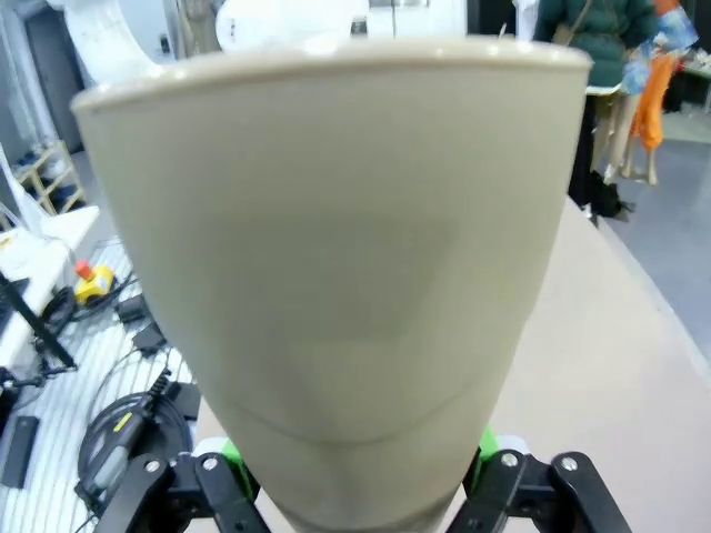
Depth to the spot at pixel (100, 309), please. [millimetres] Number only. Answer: 718
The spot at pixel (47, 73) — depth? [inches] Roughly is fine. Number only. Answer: 123
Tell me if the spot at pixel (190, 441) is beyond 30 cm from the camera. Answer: Yes
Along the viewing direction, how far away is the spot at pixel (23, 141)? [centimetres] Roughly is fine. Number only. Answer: 249
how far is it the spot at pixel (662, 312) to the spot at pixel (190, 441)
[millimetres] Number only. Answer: 1894
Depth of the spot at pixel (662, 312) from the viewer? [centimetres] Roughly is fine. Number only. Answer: 146
